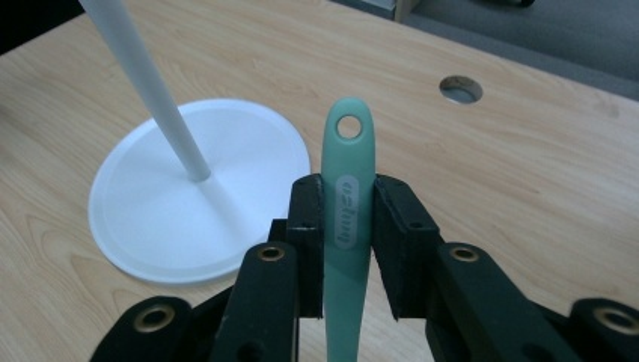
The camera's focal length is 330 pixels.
Straight-line distance, the surface at (x=597, y=239) to the mint-green spatula at (x=347, y=219): 288 mm.
Straight-line distance, the surface at (x=133, y=148) to the surface at (x=395, y=230): 331 mm.
Straight-line distance, the surface at (x=284, y=79) to the surface at (x=445, y=109): 194 mm.
Straight-line distance, the surface at (x=484, y=104) to the surface at (x=368, y=39): 177 mm.
From the viewpoint of this photo, the mint-green spatula at (x=347, y=219) is 104 mm away.
The camera is separated from the surface at (x=597, y=239) by 276 mm.
The estimated depth of the surface at (x=445, y=109) from the camera is 368 mm.
